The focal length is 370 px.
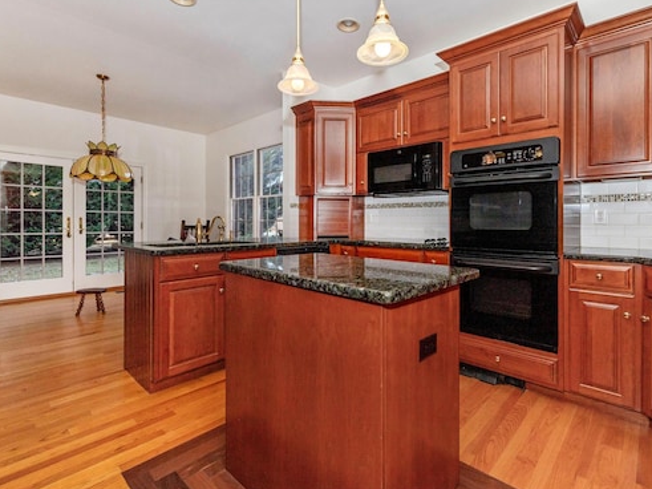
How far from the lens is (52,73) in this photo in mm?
4053

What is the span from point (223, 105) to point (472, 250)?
408 cm

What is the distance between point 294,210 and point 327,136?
1.03m

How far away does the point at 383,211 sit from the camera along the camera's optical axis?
381 cm

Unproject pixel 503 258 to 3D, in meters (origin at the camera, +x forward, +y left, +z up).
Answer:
(2.30, -1.15, -0.09)

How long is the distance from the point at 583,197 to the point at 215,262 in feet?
8.53

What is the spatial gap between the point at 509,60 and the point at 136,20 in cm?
282

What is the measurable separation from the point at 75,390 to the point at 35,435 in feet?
1.69

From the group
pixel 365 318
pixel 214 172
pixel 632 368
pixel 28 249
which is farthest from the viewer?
pixel 214 172

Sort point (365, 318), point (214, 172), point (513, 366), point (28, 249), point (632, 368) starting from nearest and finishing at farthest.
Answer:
point (365, 318)
point (632, 368)
point (513, 366)
point (28, 249)
point (214, 172)

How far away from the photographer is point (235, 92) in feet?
15.0

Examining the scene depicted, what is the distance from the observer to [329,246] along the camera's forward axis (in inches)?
137

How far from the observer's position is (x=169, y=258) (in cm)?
240

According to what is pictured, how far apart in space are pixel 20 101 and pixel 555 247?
6.30 m

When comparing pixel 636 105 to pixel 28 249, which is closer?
pixel 636 105

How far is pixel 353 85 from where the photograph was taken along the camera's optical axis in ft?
13.5

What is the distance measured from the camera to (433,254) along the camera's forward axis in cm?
273

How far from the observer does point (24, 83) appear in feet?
14.3

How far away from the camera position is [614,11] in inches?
89.5

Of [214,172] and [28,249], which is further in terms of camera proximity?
[214,172]

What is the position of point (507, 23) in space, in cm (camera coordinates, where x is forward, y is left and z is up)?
(276, -145, 176)

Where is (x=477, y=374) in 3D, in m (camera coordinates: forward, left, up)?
(2.53, -1.06, -0.89)

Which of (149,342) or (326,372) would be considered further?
(149,342)
